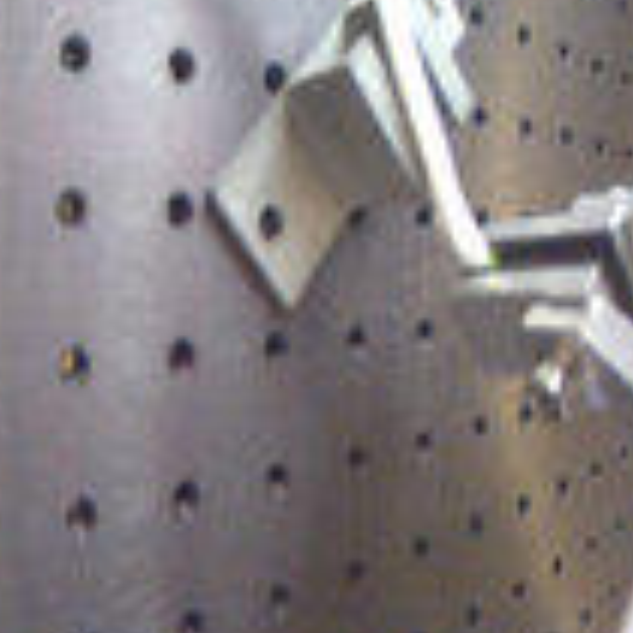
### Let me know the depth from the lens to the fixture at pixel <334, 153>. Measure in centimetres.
15.2

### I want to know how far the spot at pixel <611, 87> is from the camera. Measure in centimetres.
23.9

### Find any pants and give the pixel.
No pants visible

